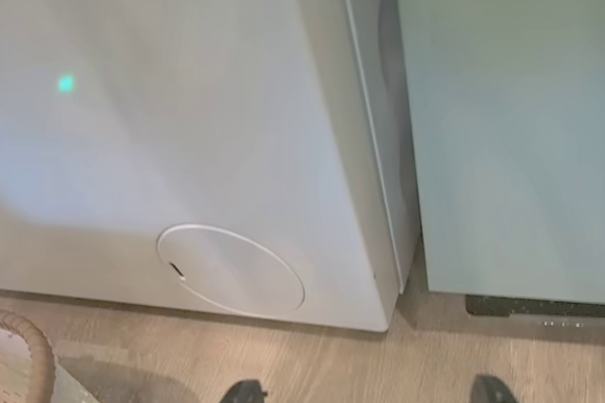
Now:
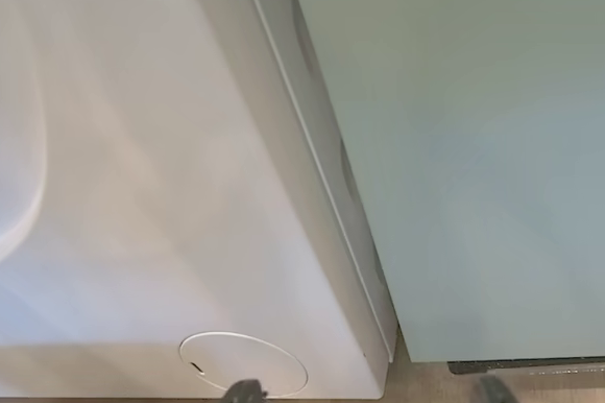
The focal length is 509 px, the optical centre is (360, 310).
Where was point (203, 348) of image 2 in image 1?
[186, 245]
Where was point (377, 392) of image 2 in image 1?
[382, 323]
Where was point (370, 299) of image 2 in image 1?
[391, 208]
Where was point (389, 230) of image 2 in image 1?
[437, 103]
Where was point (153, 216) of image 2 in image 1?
[127, 50]
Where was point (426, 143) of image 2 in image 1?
out of view
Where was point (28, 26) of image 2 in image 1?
out of view
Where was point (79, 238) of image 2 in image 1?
[33, 77]
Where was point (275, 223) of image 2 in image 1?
[287, 76]
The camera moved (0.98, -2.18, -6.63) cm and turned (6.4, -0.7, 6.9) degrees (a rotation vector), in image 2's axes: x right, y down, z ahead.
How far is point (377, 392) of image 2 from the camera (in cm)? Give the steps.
In image 1: (382, 323)
Lens distortion: small
With the camera's turn undone = (382, 323) rotated by (-6.4, 0.7, -6.9) degrees = (393, 377)
Disparity in x = 393 - 377 = 16 px
Pixels from centre = 393 - 360 = 33 px
Depth = (focal length * move right - pixels from centre * move ahead) / disparity = (509 * 0.98 - 33 * (-6.63)) / 16 = (498.82 - (-218.79)) / 16 = 717.61 / 16 = 44.9 cm
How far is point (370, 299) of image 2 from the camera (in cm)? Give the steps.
In image 1: (391, 208)
Lens distortion: small
With the camera's turn undone = (391, 208) rotated by (-6.4, 0.7, -6.9) degrees = (388, 263)
Disparity in y = 263 - 299 = -36 px
Pixels from centre = 263 - 310 = -47 px
Depth = (focal length * move down - pixels from centre * move ahead) / disparity = (509 * (-2.18) - (-47) * (-6.63)) / (-36) = (-1109.62 - 311.61) / (-36) = -1421.23 / (-36) = 39.5 cm
